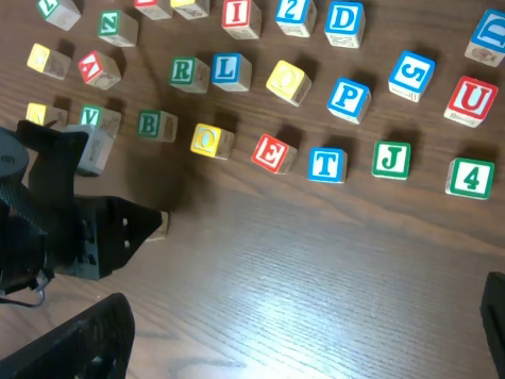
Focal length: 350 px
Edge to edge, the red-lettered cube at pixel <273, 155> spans 0.037 meters.
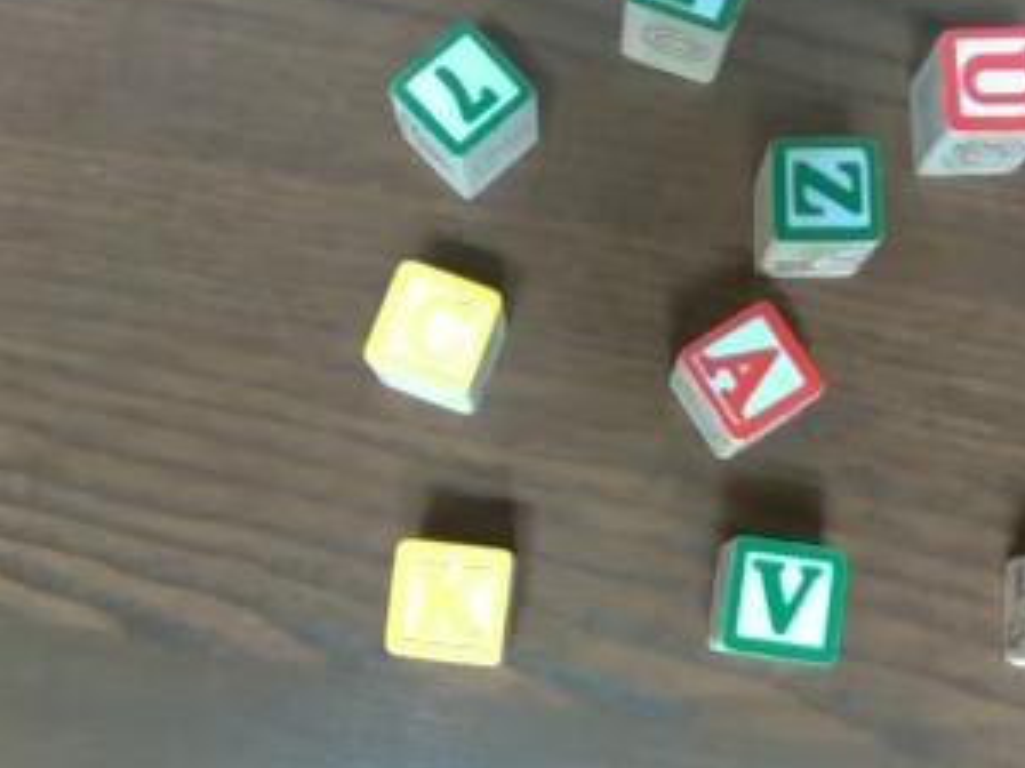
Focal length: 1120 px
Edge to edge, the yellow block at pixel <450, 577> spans 0.029 meters.
